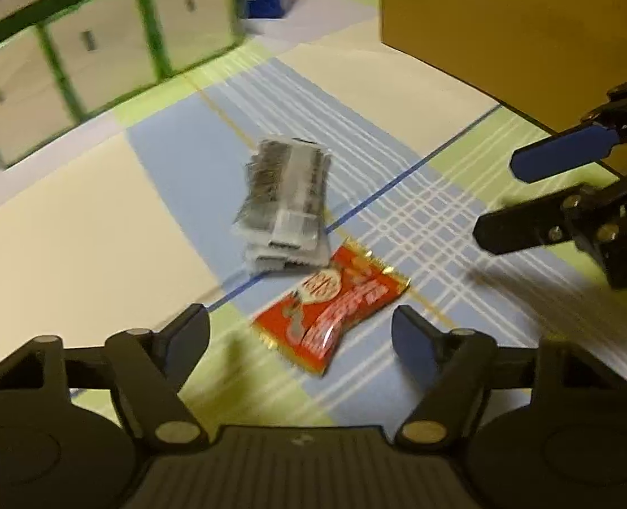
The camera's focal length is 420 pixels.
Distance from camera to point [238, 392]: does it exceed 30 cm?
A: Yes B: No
B
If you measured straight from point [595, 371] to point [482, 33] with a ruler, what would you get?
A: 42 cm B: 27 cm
B
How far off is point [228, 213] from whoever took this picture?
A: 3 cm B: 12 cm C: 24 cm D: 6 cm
C
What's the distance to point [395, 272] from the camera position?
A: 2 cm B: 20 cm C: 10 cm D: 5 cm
B
